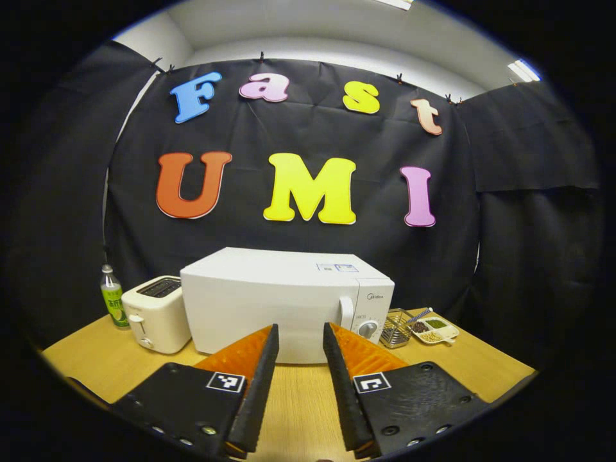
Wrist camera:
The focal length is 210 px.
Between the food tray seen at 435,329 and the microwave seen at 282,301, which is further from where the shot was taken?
food tray
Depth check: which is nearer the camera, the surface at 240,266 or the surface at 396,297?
surface at 240,266
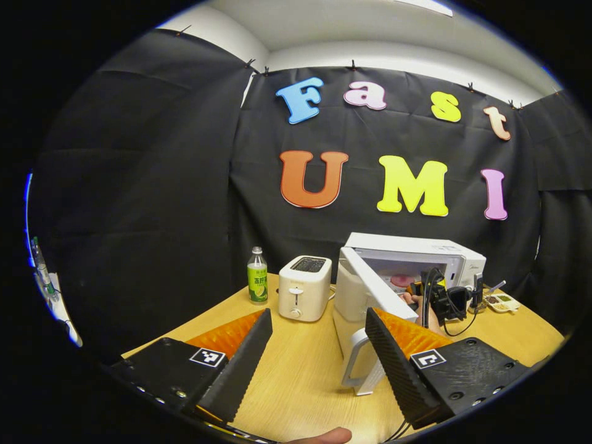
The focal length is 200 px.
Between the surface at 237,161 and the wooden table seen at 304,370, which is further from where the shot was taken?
surface at 237,161
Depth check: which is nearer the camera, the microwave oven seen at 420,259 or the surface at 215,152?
microwave oven seen at 420,259
